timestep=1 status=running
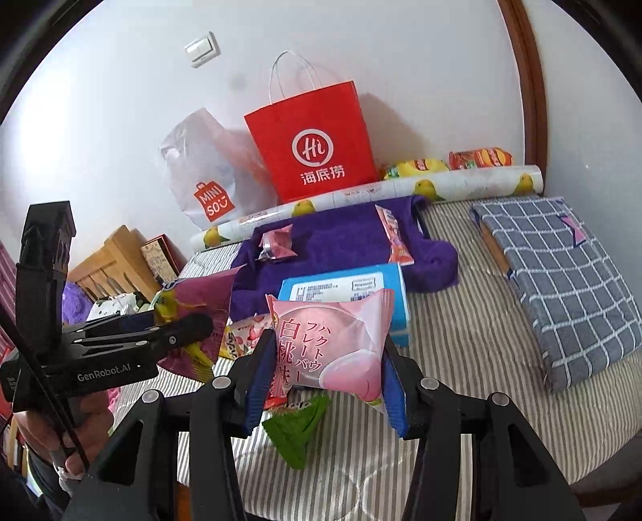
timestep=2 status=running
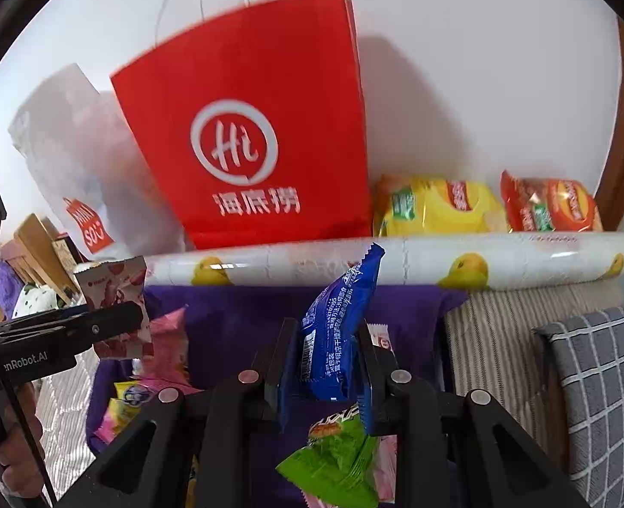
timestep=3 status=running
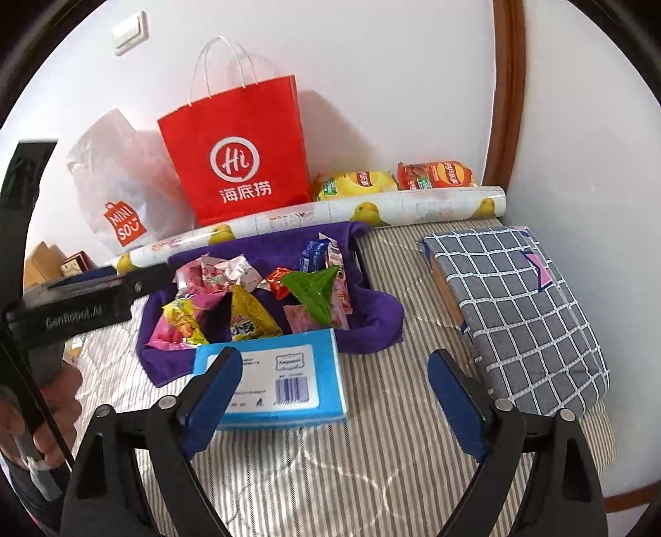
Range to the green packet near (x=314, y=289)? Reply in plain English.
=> Roughly 11.2 in from the viewpoint.
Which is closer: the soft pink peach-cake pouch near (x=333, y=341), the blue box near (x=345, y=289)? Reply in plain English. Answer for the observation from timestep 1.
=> The soft pink peach-cake pouch, it seems.
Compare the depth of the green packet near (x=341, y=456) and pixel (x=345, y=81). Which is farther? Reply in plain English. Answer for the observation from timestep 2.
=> Probably pixel (x=345, y=81).
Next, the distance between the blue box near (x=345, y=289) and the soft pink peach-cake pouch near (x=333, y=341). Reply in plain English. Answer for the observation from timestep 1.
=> My estimate is 7.1 in.
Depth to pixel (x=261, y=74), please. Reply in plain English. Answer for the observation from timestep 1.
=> Its depth is about 17.3 in.
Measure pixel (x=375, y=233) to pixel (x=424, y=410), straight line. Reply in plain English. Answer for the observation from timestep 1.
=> I get 15.6 in.
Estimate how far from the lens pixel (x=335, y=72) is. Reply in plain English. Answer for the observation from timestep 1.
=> About 17.0 in.
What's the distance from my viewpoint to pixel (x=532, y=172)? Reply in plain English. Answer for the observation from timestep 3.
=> 16.3 in.
